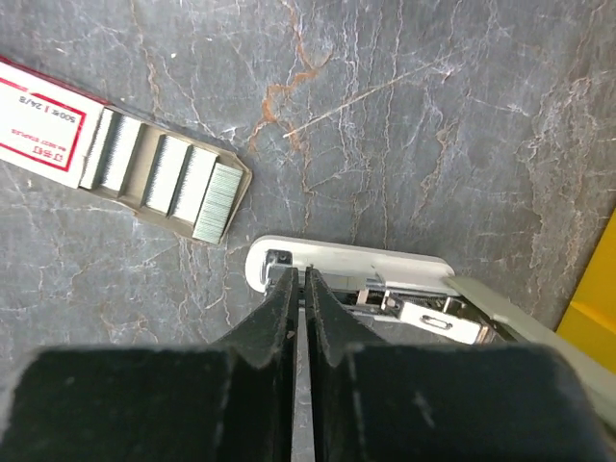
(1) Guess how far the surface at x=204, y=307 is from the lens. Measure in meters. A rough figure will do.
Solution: 0.20 meters.
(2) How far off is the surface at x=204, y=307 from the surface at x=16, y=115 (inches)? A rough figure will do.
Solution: 5 inches.
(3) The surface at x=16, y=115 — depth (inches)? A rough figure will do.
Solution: 6 inches.
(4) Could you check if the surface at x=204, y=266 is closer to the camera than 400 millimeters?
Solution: Yes.
